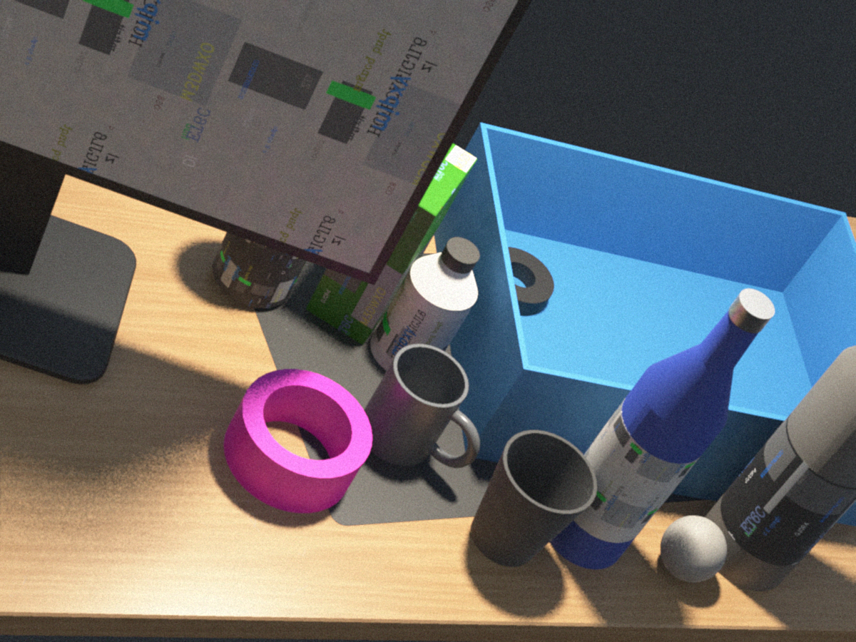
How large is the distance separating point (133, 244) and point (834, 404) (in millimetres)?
608

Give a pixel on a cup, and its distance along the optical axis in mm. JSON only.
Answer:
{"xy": [544, 479], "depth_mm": 1573}

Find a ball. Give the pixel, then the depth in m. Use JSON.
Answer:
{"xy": [693, 548], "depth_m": 1.595}

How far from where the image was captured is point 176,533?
4.772 feet

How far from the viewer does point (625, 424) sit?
1506mm

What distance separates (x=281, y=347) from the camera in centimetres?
163.0

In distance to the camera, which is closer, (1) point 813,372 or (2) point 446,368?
(2) point 446,368

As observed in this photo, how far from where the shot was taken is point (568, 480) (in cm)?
155.9

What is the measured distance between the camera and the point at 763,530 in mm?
1609

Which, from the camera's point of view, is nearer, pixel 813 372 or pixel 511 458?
pixel 511 458

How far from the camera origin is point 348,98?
1392 millimetres

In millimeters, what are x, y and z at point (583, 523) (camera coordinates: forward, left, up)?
(1566, -129, -168)

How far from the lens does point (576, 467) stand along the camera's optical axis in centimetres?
155.2

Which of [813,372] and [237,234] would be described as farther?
[813,372]

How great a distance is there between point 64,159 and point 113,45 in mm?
120

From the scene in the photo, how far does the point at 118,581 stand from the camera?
1404 millimetres

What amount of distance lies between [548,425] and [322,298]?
22.8cm

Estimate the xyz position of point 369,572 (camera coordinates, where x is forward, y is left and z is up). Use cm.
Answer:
(150.3, 4.7, -19.9)

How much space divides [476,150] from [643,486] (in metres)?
0.389
